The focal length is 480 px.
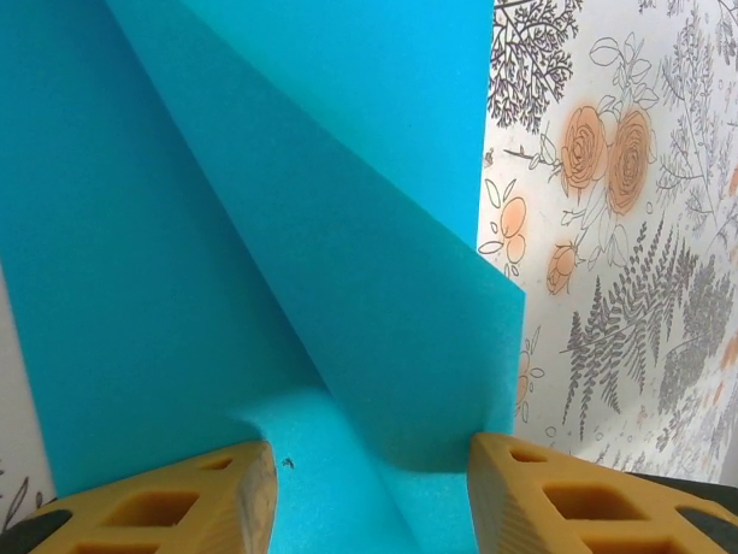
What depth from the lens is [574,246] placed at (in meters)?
0.17

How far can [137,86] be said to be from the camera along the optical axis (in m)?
0.07

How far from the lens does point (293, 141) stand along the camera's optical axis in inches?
2.91

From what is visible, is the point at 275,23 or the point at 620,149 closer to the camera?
the point at 275,23

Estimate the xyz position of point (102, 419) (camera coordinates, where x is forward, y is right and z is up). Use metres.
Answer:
(0.071, -0.041, -0.022)

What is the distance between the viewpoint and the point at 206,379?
0.08 meters

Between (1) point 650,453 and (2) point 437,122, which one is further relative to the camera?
(1) point 650,453

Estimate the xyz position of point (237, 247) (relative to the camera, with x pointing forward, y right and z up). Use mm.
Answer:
(79, -22, 5)

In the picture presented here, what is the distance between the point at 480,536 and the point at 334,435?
0.04 m

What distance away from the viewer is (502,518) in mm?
74

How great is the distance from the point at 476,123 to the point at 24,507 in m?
0.11

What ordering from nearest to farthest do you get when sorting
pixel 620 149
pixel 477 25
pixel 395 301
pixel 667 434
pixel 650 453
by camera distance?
pixel 395 301, pixel 477 25, pixel 620 149, pixel 650 453, pixel 667 434

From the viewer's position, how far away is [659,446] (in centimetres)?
31.6

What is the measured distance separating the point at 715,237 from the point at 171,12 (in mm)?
339

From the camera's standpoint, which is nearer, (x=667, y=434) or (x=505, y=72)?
(x=505, y=72)

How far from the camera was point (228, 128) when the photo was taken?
0.07m

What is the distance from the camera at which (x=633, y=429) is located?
267 mm

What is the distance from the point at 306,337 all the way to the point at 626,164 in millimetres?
154

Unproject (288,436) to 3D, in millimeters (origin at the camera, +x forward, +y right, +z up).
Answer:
(96, -16, -33)

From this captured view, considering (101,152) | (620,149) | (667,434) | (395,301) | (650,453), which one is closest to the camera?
(101,152)

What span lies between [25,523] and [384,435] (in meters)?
0.06

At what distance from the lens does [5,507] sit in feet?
0.21

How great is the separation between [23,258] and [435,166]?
0.260 feet
